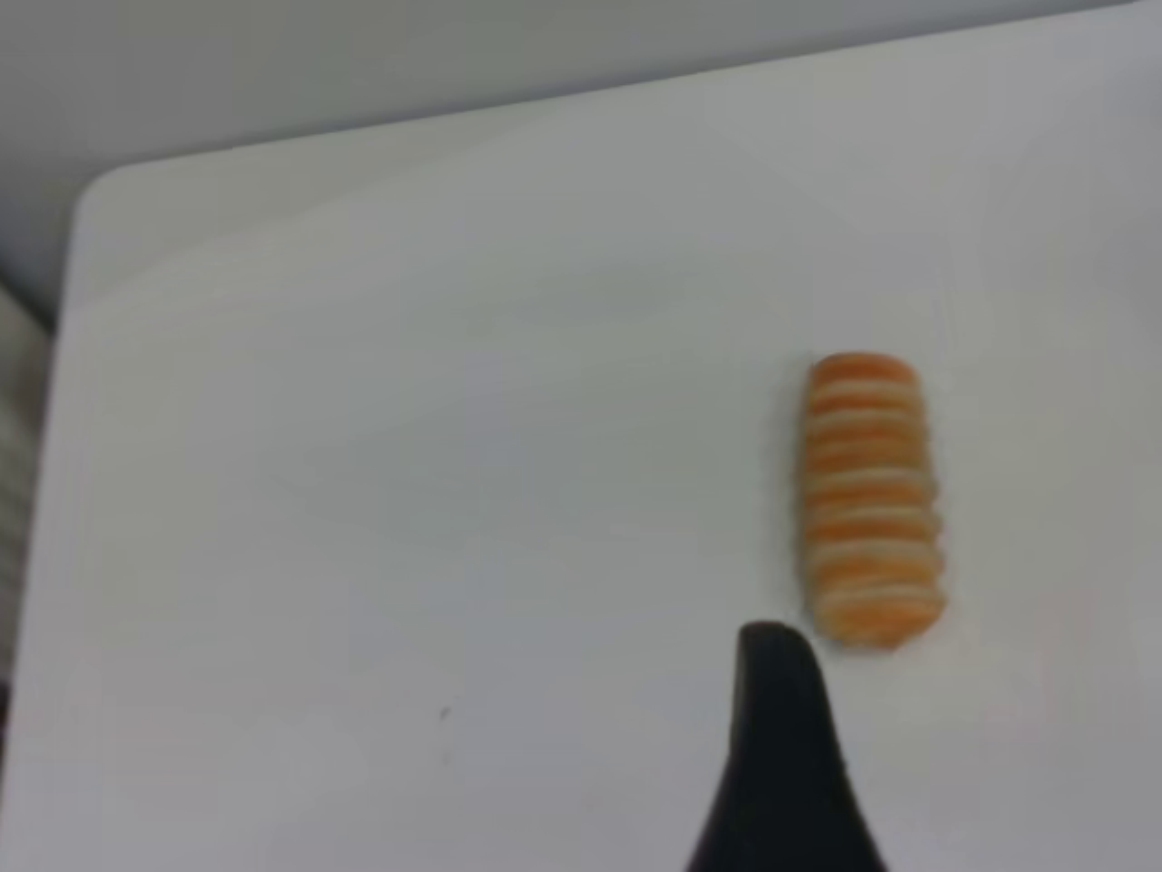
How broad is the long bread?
about 6.2 cm

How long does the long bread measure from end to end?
about 14.7 cm

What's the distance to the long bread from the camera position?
about 51.0 cm

